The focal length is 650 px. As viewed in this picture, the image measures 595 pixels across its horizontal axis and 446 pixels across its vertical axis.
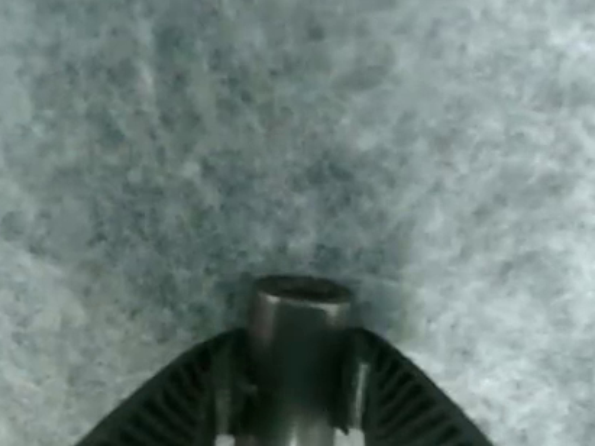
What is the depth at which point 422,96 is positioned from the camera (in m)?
0.109

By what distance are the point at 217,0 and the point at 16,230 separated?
0.183 ft

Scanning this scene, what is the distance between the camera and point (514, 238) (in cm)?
11.1

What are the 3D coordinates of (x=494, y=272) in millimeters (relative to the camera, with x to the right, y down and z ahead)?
(34, 9, 113)

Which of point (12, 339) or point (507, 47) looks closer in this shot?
point (507, 47)

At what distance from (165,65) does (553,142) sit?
0.067 meters

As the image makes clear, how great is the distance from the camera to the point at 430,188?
11.2cm

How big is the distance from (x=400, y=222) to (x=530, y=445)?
4.7 centimetres

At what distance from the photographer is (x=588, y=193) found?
0.108 m

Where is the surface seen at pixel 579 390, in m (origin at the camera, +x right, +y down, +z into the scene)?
(0.050, 0.030, 0.114)

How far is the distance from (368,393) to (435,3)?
6.4cm

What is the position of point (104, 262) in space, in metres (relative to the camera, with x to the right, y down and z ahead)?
(-0.035, 0.007, 0.121)

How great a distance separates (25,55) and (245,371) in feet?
0.219

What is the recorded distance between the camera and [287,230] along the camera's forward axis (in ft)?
0.381

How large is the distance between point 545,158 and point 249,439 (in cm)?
6.8

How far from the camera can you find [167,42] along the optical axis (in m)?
0.113

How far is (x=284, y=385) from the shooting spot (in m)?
0.106

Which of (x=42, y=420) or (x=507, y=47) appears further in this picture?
(x=42, y=420)

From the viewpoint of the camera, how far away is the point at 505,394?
4.56 inches

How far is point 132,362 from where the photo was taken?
124 mm
